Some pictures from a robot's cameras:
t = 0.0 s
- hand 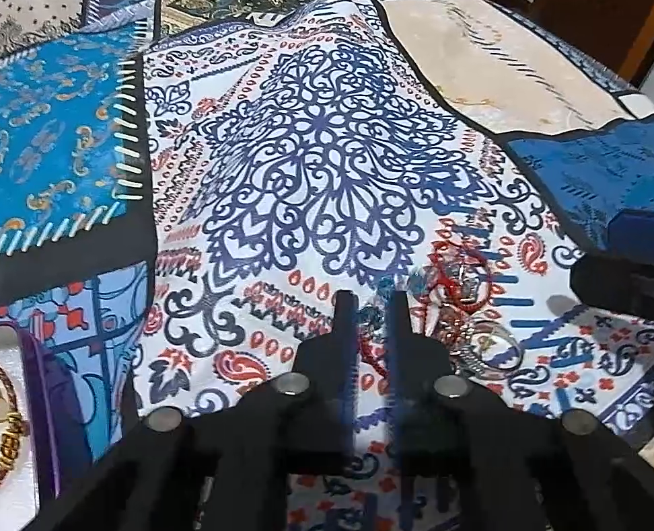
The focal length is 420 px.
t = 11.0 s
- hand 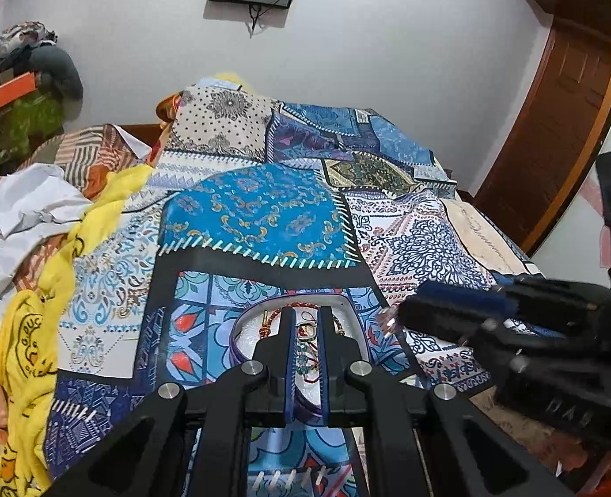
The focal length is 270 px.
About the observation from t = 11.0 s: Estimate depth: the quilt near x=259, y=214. Looks like 31.8 cm.
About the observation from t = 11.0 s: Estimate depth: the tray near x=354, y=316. 20.8 cm from the camera.
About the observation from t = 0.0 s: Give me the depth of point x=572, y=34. I'd say 148.8 cm.
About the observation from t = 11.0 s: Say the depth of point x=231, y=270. Roughly 24.0 cm from the viewpoint.
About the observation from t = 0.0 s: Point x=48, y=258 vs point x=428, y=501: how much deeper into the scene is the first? Around 7.7 cm, I think.
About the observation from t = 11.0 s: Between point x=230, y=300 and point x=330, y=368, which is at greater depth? Point x=230, y=300 is deeper.
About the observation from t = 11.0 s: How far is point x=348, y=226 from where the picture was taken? Around 34.1 cm.
